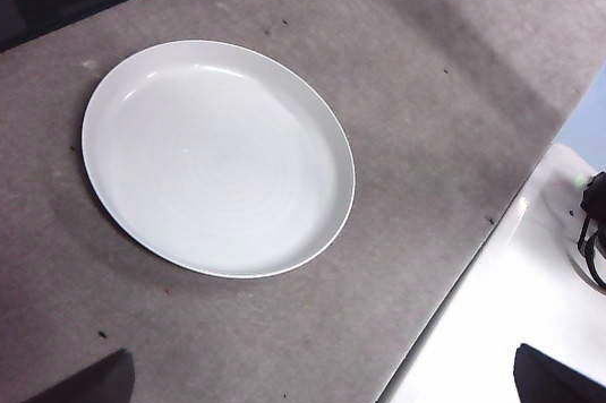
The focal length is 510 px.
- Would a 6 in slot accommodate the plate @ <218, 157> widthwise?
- no
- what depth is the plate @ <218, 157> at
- 14.4 in
